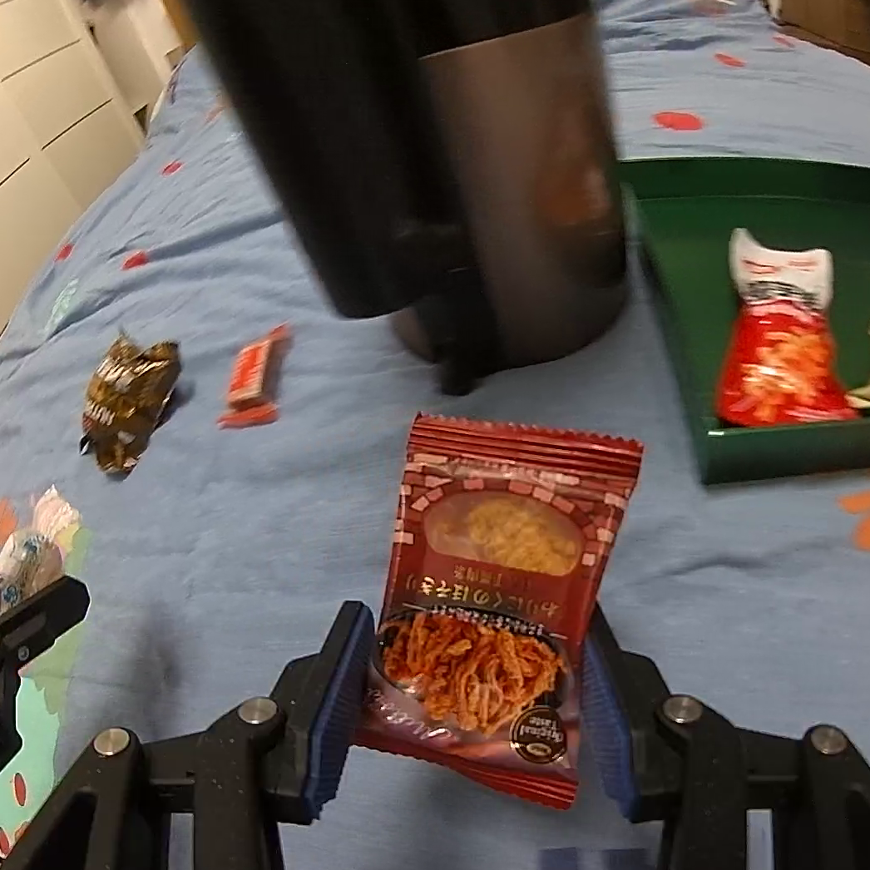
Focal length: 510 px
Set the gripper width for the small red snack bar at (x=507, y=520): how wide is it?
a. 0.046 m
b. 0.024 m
a. 0.046 m
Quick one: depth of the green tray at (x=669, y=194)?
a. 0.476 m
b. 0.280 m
b. 0.280 m
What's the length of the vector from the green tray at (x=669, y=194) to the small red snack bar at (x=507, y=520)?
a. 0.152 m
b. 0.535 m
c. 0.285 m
c. 0.285 m
